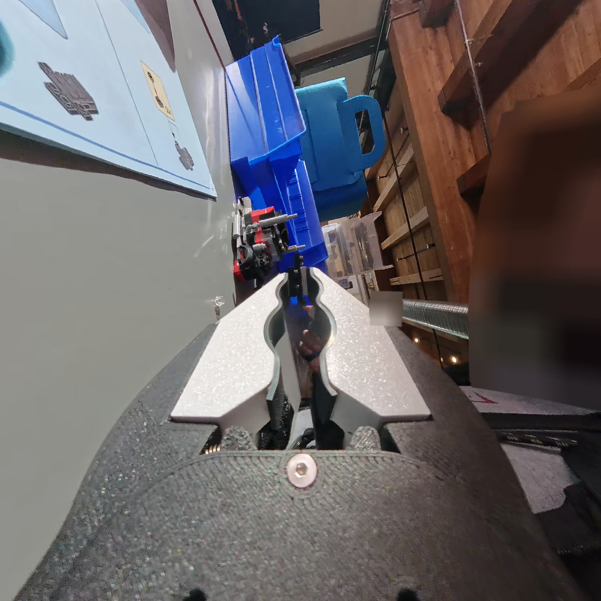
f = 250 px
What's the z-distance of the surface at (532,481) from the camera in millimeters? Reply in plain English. It's about 212 millimeters away.
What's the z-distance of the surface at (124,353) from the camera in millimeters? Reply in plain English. It's about 95 millimeters away.
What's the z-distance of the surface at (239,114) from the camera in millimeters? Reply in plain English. It's about 365 millimeters away.
